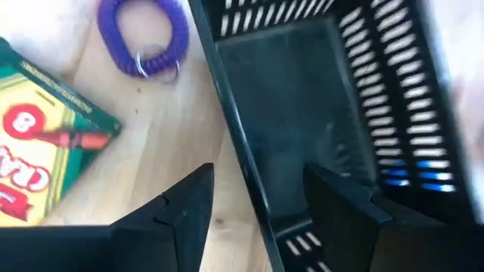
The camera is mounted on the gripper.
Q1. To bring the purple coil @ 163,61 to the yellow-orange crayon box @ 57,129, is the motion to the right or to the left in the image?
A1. left

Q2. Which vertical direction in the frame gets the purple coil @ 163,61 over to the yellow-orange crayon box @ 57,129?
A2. down

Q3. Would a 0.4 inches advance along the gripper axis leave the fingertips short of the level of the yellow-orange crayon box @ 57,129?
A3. yes

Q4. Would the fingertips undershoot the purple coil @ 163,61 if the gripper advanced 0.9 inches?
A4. yes

